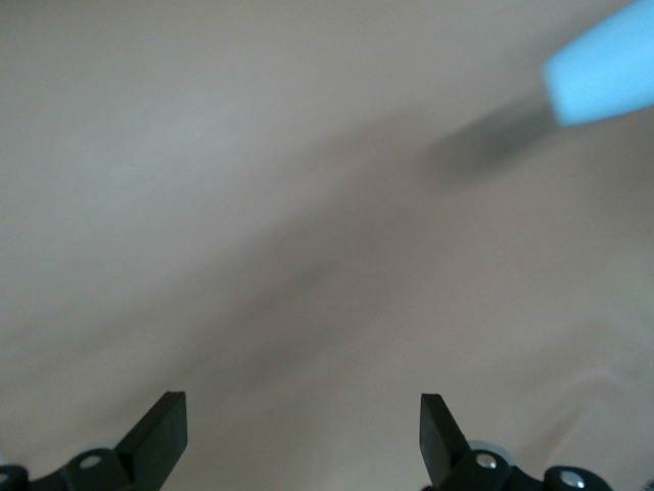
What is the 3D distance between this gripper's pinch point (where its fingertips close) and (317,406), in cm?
40.4

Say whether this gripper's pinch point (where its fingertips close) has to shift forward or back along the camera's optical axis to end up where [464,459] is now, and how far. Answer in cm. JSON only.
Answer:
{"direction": "back", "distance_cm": 5.7}

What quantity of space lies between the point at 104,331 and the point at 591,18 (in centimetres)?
80.7

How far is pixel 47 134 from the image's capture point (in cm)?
41.0

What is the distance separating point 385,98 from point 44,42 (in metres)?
0.382

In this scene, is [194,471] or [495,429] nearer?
[194,471]

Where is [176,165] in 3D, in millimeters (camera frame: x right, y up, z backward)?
(-176, 97, -451)

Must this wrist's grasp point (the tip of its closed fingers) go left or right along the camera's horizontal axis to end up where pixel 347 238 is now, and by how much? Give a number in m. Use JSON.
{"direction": "right", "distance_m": 0.034}

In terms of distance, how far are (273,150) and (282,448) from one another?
0.391 meters

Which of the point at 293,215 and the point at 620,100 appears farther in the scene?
the point at 293,215

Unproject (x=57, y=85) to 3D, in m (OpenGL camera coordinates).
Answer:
(-0.283, 0.171, -0.408)

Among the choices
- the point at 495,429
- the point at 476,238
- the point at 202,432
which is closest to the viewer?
the point at 202,432

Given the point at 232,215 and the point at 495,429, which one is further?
the point at 495,429

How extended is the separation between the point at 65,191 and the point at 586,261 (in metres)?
0.754

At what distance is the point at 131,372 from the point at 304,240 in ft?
0.845

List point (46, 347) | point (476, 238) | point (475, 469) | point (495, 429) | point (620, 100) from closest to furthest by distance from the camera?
point (475, 469)
point (620, 100)
point (46, 347)
point (476, 238)
point (495, 429)

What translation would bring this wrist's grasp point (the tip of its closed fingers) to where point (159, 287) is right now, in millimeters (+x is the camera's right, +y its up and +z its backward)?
(-189, 18, -297)

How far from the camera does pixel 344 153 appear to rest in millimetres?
509

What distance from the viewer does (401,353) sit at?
1.865 ft

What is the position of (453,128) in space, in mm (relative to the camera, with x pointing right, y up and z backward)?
(172, 170, -552)

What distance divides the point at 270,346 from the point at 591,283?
54.7 centimetres

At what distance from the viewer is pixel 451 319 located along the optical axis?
58.8 cm

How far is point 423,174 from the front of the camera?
21.51 inches

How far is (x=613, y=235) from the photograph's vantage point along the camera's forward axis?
2.192ft

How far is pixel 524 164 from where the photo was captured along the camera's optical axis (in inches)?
23.45

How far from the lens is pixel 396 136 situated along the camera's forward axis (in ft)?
1.733

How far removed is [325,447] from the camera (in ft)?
1.804
